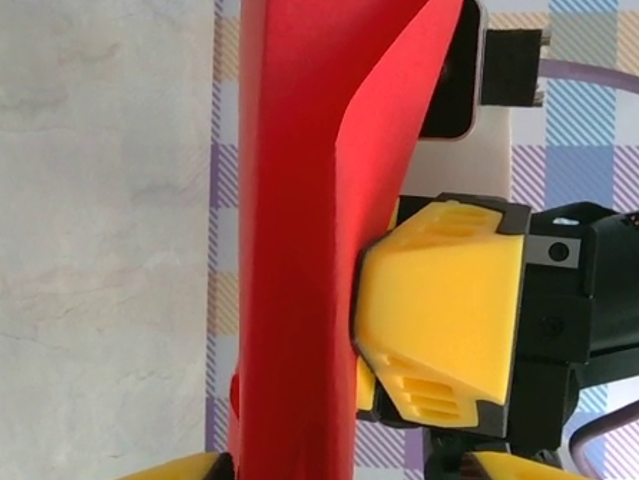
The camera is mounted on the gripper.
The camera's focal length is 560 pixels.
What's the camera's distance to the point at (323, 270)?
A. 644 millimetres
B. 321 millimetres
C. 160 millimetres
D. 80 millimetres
D. 80 millimetres
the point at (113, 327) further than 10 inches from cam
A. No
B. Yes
B. Yes
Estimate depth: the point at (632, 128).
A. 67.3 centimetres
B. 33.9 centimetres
A. 67.3 centimetres
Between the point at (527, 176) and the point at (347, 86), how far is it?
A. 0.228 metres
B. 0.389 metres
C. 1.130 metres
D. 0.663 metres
D. 0.663 metres
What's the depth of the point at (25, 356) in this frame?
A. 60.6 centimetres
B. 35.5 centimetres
B. 35.5 centimetres
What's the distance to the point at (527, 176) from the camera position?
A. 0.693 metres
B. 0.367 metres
A. 0.693 metres
